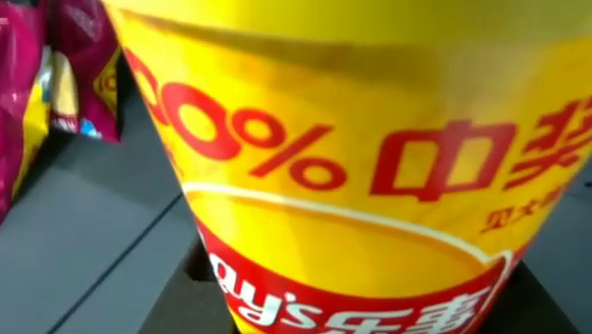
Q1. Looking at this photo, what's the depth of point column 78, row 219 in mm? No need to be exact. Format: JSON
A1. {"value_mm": 305}

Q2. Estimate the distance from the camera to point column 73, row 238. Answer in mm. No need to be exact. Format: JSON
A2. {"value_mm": 291}

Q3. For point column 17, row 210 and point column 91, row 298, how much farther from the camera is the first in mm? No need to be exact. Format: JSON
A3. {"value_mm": 58}

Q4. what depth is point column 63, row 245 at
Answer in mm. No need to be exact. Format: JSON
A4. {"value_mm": 287}

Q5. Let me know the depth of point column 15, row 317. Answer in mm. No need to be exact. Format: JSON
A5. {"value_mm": 249}

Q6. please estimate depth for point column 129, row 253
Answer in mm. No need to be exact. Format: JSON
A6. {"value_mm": 280}

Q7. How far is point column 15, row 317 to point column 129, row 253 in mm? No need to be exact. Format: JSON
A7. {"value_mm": 73}

